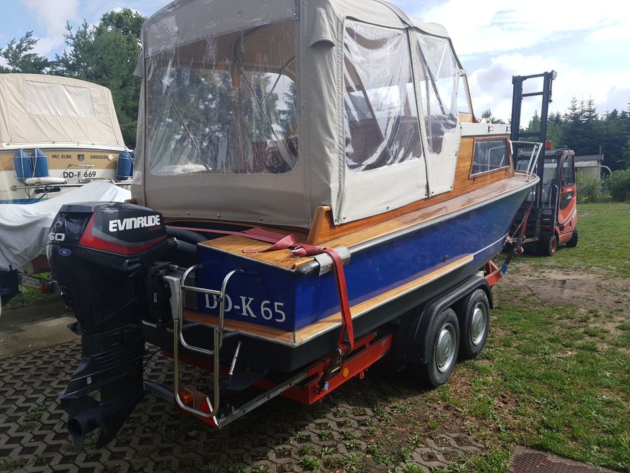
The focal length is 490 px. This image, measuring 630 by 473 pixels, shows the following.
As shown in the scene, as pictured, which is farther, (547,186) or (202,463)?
(547,186)

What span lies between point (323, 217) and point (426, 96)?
5.39ft

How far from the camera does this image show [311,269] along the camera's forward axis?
2379mm

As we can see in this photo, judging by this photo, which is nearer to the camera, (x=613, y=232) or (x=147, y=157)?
(x=147, y=157)

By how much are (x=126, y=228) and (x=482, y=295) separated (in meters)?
3.11

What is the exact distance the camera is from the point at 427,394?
12.3 feet

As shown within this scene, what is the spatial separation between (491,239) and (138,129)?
10.9ft

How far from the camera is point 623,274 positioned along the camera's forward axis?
7.38 meters

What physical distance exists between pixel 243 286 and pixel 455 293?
210 centimetres

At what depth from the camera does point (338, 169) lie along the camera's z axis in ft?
9.26

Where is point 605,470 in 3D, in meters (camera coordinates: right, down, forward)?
(1.68, 1.35, 2.84)

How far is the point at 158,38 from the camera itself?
357 centimetres

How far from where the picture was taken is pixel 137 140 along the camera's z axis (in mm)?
3857

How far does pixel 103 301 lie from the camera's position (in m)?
2.54

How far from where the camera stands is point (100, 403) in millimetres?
2549

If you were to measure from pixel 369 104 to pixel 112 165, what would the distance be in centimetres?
555

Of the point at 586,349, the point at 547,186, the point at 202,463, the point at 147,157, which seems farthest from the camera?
the point at 547,186

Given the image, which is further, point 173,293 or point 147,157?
point 147,157

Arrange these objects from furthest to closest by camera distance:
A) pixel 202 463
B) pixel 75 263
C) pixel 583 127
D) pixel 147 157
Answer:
1. pixel 583 127
2. pixel 147 157
3. pixel 202 463
4. pixel 75 263

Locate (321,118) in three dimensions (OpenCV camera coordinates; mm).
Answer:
(35, -660, 2756)

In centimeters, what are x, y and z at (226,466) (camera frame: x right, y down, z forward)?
(-52, 135, 288)

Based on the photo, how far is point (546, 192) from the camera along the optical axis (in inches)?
357

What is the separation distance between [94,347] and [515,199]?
4.25m
